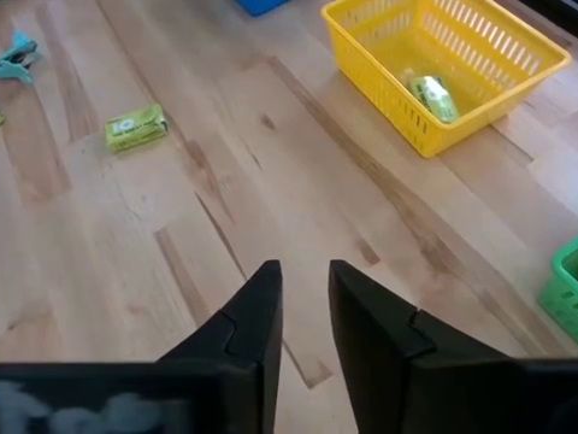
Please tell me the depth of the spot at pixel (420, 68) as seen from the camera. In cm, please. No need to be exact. About 36 centimeters from the camera.
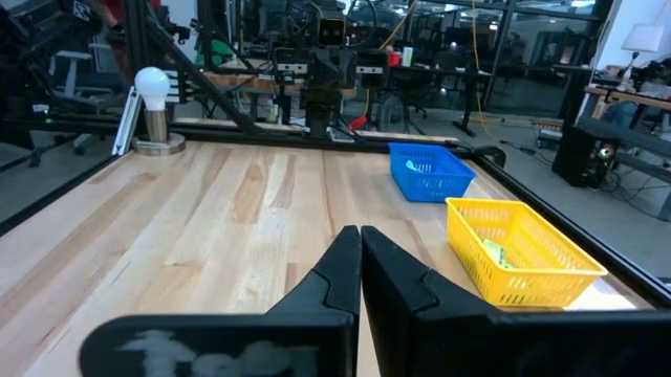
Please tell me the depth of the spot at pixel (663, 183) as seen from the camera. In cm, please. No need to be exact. About 306 centimeters from the camera.
